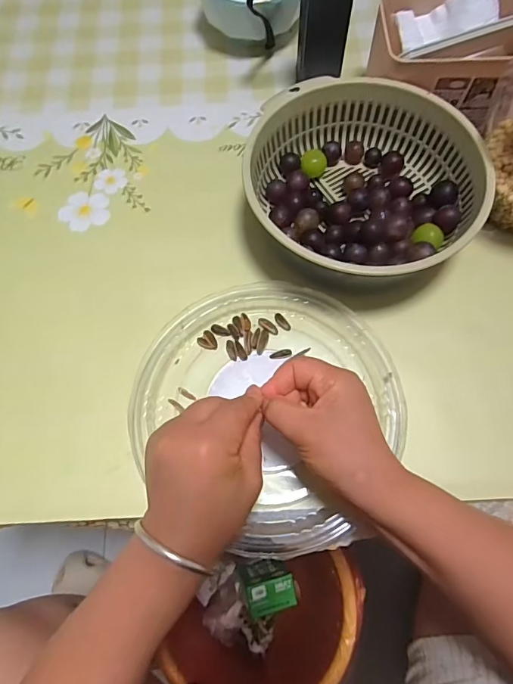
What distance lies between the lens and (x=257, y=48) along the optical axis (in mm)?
576

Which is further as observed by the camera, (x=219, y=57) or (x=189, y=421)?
(x=219, y=57)

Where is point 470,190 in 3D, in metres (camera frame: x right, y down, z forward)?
(0.208, -0.148, 0.418)

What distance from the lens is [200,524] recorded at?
260mm

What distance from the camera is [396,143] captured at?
1.575 ft

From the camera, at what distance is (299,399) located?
33.1 centimetres

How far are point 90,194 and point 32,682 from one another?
445 mm

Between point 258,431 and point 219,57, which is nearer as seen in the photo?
point 258,431

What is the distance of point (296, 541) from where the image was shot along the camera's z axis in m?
0.385

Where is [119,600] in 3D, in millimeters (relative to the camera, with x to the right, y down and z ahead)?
(-86, 162, 270)

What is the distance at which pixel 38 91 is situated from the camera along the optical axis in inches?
22.04

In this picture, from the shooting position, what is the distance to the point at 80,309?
1.462 feet

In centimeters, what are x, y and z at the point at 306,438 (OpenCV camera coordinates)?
(3.3, 6.5, 29.0)

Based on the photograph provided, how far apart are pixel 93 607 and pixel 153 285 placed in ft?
0.946

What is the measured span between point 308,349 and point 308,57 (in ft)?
1.122

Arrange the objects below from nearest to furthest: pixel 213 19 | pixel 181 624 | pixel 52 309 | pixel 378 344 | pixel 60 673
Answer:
pixel 60 673
pixel 378 344
pixel 52 309
pixel 213 19
pixel 181 624

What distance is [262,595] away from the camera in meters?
0.567

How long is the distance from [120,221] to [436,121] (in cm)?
34.8

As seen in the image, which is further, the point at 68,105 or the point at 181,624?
the point at 181,624

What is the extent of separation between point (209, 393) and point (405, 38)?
435mm

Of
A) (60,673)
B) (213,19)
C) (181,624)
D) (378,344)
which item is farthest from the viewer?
(181,624)

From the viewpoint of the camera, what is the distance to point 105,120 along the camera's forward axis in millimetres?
536

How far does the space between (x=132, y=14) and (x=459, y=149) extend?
0.510 metres
